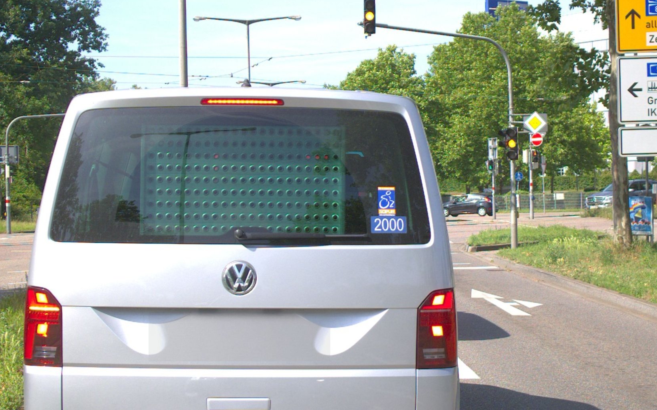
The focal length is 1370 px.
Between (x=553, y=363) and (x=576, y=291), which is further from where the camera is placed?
(x=576, y=291)

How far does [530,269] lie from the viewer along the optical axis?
90.0 feet

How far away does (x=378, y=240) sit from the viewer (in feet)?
17.4

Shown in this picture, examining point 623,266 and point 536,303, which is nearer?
point 536,303

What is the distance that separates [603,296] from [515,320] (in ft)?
14.1

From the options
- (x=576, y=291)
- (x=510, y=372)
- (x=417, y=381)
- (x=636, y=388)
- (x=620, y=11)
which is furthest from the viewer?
(x=620, y=11)

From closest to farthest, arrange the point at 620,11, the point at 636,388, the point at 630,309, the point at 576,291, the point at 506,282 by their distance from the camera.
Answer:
1. the point at 636,388
2. the point at 630,309
3. the point at 576,291
4. the point at 506,282
5. the point at 620,11

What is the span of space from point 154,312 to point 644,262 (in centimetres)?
2151

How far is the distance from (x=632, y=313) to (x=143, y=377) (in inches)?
528

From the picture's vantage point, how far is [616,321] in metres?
16.8

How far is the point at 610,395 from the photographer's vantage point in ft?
34.4

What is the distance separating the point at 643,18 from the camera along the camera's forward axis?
23347 mm

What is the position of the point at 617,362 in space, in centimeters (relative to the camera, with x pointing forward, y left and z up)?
(1242, -262, -142)

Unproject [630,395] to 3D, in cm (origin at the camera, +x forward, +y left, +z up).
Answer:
(1045, -230, -145)

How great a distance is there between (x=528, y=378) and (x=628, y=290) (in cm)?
861

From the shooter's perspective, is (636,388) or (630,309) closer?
(636,388)

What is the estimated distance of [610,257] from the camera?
27.0 m

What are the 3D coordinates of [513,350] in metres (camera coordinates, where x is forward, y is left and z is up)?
(13.59, -1.84, -1.44)

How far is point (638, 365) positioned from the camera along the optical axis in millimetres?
12282

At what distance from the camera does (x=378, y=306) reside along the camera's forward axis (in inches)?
213

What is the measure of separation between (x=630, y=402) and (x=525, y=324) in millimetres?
5982

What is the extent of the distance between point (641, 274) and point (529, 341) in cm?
781

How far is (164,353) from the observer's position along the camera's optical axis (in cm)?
540
